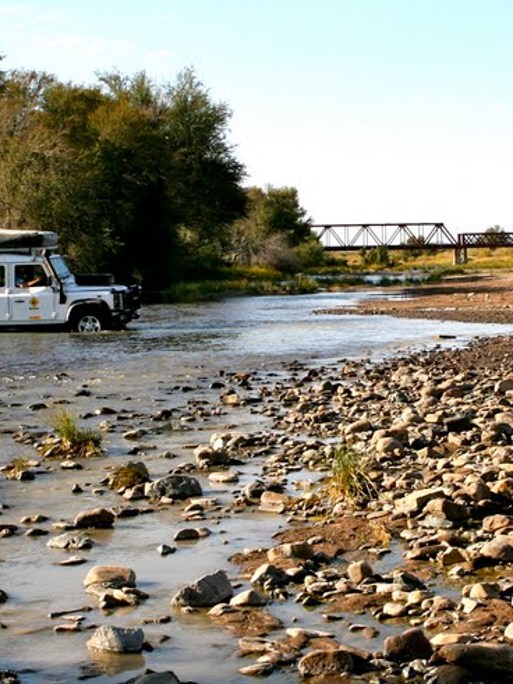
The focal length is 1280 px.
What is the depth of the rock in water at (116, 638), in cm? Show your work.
Edges: (86, 641), (147, 641)
Physical span ≈ 31.1 cm
Apparent span = 147 - 86 = 61 px
Depth = focal length · physical span / apparent span = 1280 · 31.1 / 61 = 652.6 cm
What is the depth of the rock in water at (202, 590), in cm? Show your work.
Edges: (172, 603), (232, 583)
Physical span ≈ 36.5 cm
Apparent span = √((232 - 172)² + (603 - 583)²) = 63 px
Depth = focal length · physical span / apparent span = 1280 · 36.5 / 63 = 741.6 cm
